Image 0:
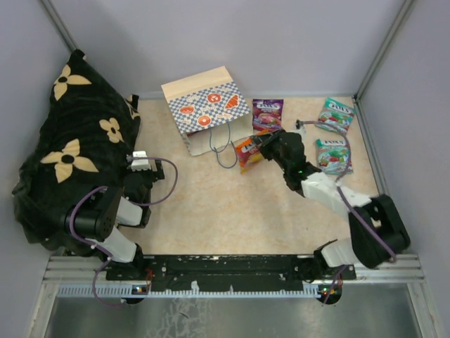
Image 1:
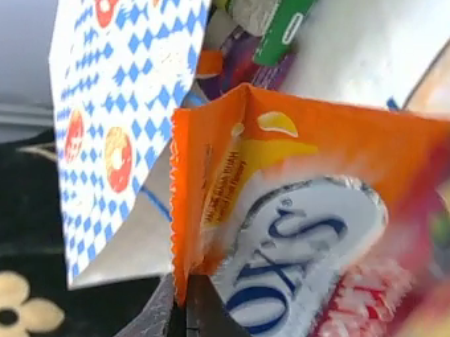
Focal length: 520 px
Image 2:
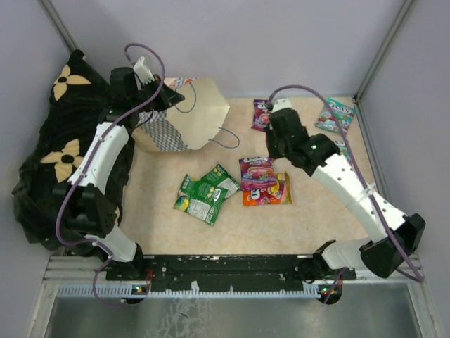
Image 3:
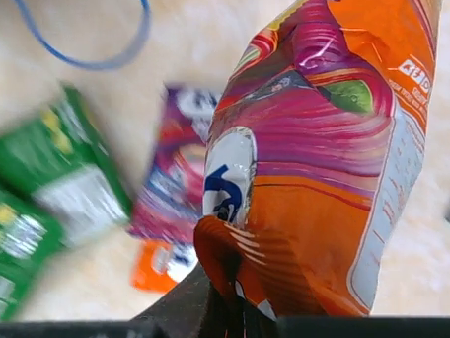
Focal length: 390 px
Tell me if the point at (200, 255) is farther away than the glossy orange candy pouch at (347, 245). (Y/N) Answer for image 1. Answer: N.
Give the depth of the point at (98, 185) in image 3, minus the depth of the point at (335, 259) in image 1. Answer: 20.5 cm.
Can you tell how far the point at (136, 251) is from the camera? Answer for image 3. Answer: Around 38.8 cm.
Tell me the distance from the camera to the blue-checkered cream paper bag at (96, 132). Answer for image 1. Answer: Around 35.4 cm.
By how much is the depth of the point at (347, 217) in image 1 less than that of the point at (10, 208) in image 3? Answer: 18.7 cm.
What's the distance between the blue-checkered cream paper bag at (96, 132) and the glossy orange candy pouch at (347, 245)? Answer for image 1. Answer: Around 23.6 cm.
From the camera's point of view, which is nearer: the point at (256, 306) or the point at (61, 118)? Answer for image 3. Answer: The point at (256, 306).
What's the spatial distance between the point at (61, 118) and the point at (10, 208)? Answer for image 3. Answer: Around 9.2 cm.
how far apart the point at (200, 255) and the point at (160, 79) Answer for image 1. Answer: Around 16.0 cm.
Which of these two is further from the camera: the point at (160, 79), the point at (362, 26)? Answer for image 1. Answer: The point at (362, 26).
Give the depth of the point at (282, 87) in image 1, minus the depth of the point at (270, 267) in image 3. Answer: 33.9 cm.
